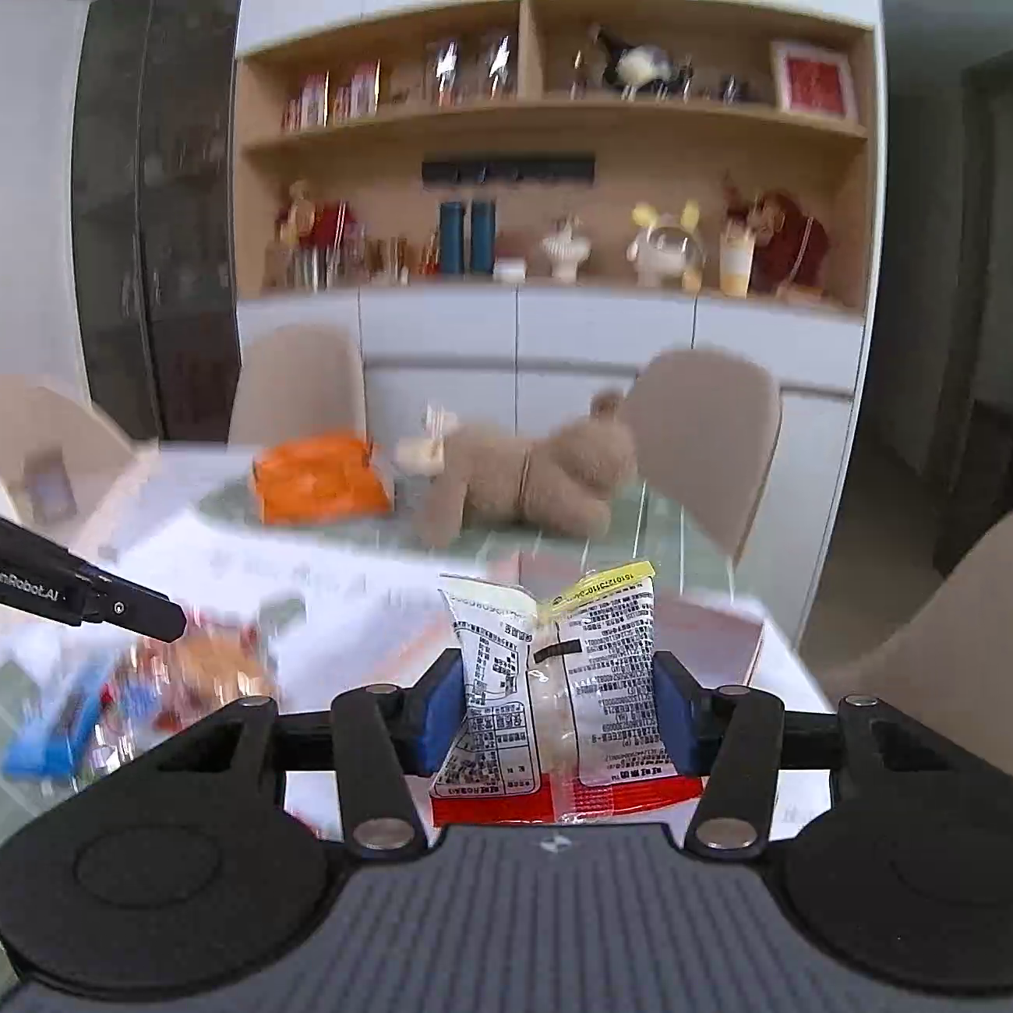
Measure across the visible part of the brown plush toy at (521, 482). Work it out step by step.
True span ≈ 22.1 cm
Edge pixels: (420, 506), (635, 456)
Apparent span = √((635 - 420)² + (506 - 456)²) = 221 px
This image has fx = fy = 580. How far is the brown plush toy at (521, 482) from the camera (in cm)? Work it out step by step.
Distance = focal length · true span / apparent span = 580 · 22.1 / 221 = 58.0 cm
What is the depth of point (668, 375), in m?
1.035
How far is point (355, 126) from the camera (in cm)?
120.5
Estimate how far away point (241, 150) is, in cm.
121.0
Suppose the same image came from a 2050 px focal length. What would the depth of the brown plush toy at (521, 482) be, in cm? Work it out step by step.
Distance = focal length · true span / apparent span = 2050 · 22.1 / 221 = 205.0 cm
